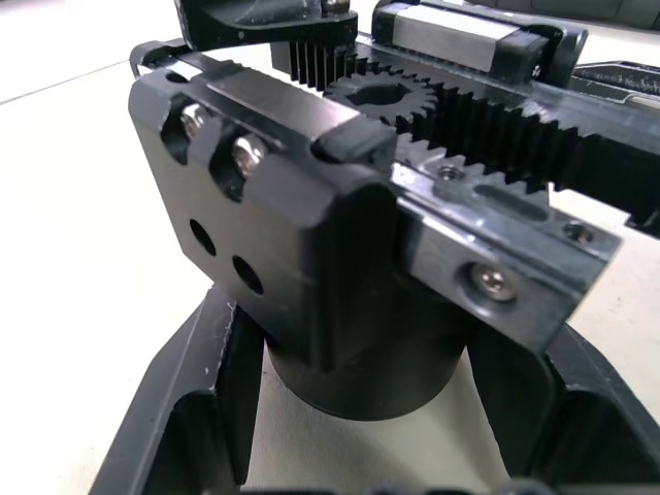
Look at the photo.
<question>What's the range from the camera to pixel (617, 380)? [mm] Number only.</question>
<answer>60</answer>
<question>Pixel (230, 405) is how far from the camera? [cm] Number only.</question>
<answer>6.2</answer>
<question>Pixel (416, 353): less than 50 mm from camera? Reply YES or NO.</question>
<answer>NO.</answer>
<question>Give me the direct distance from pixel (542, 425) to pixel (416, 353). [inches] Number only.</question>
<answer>0.9</answer>
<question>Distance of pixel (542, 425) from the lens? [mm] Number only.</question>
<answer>63</answer>
